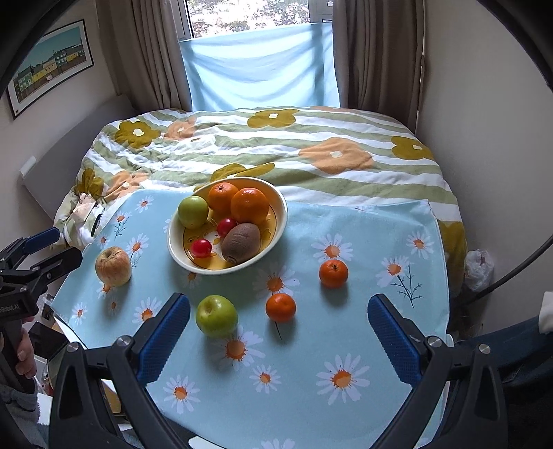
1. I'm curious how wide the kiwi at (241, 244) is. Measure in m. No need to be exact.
Approx. 0.06 m
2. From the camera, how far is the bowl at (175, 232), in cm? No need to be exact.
Approx. 33 cm
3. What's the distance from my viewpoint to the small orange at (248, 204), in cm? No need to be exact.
Approx. 31 cm
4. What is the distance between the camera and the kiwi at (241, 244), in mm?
Approx. 281 mm
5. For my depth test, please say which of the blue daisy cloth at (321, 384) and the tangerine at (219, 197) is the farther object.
The tangerine
